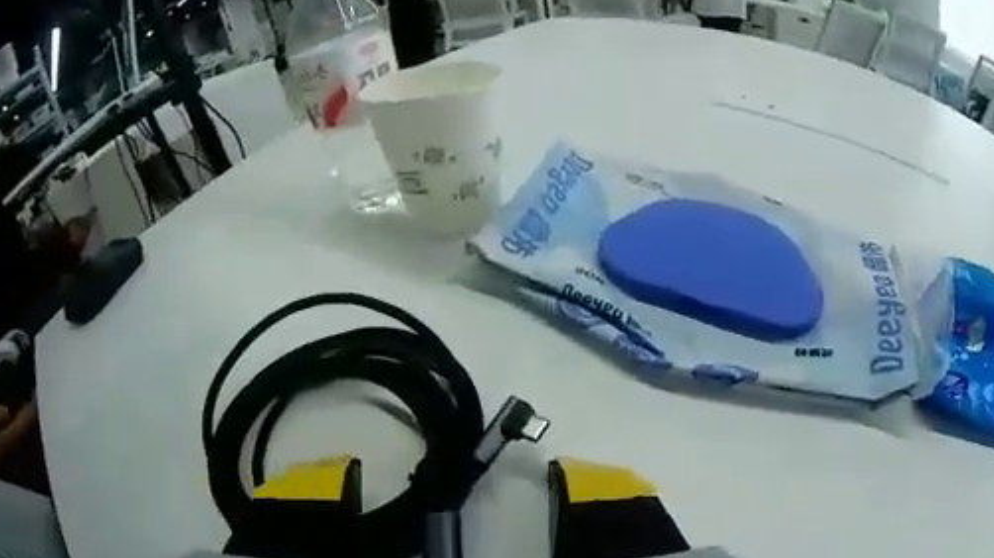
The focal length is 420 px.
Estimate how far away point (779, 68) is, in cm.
41.8
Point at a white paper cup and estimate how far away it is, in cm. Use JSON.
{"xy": [436, 133], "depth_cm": 18.4}
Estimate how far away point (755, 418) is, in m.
0.115
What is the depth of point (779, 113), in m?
0.294
